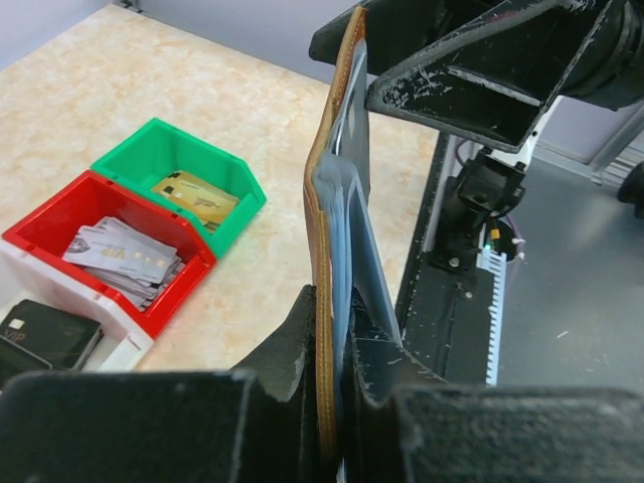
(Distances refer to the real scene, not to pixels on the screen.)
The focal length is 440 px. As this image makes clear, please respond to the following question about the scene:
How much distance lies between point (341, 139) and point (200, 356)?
412 mm

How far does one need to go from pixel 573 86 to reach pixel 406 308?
0.39 metres

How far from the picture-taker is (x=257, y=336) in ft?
1.69

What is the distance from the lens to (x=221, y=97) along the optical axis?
2.500 ft

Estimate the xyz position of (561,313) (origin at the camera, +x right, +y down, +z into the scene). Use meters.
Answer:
(0.347, 0.104, 0.617)

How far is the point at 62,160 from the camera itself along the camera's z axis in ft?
2.01

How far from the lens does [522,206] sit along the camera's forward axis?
2.427 feet

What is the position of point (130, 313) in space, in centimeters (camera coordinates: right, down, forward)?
(-19.2, 7.2, 43.8)

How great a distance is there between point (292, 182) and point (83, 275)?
33.0 centimetres

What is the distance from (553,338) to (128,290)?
553 mm

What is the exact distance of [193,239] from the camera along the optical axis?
1.652ft

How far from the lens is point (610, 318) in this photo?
629 millimetres

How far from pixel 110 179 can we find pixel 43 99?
0.29 metres

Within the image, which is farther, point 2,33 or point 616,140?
point 616,140

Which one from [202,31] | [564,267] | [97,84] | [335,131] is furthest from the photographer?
[202,31]

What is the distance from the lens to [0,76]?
688mm

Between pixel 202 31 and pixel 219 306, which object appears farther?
pixel 202 31

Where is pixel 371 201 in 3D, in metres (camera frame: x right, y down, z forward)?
(0.078, -0.062, 0.683)

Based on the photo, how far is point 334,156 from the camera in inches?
4.85

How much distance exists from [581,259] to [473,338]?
275mm

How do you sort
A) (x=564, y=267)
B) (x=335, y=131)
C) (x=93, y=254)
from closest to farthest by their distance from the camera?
(x=335, y=131), (x=93, y=254), (x=564, y=267)

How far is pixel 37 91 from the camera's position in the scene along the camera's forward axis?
685 mm
